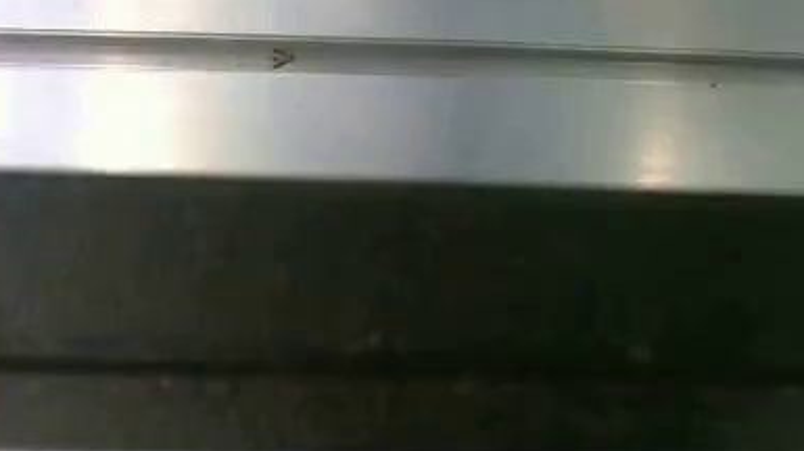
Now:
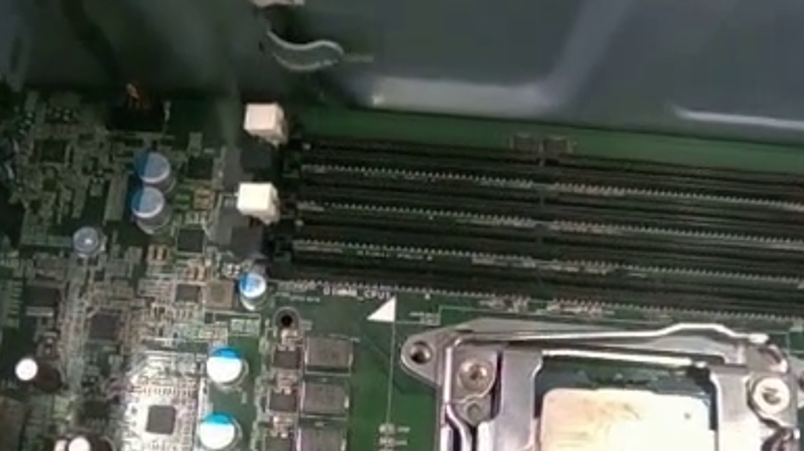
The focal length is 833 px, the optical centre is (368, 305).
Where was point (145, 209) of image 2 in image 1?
out of view
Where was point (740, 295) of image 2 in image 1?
out of view
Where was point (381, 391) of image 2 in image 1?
out of view
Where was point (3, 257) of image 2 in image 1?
out of view
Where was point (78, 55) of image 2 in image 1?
out of view
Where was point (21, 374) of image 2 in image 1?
out of view
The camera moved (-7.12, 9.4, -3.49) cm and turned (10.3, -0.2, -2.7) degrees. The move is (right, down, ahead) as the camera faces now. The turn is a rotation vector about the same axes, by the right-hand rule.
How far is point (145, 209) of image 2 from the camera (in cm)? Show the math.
Match in image 1: out of view, so can't triangulate
Depth by eye ~ 19.4 cm
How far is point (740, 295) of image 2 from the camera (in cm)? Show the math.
Match in image 1: out of view, so can't triangulate
Depth by eye ~ 20.1 cm
